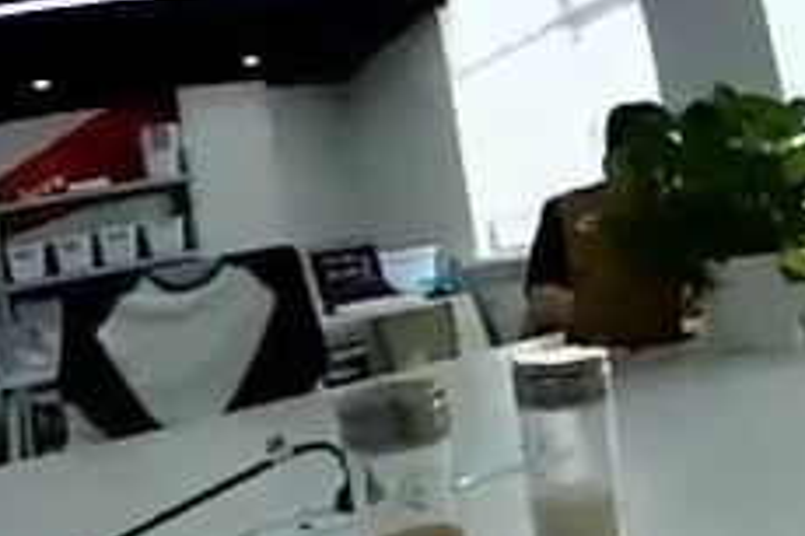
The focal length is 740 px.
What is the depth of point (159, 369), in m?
1.208
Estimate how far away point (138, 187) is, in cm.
482.8
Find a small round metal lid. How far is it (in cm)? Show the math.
Location: (390, 415)
Edge pixels: (337, 415), (449, 415)
Apparent span = 449 - 337 = 112 px
Actual span ≈ 5.4 cm
Distance = focal length × actual span / apparent span = 740 × 5.4 / 112 = 35.7 cm
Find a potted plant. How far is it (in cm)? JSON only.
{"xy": [733, 187], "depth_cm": 88.9}
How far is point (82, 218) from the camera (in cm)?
475.2
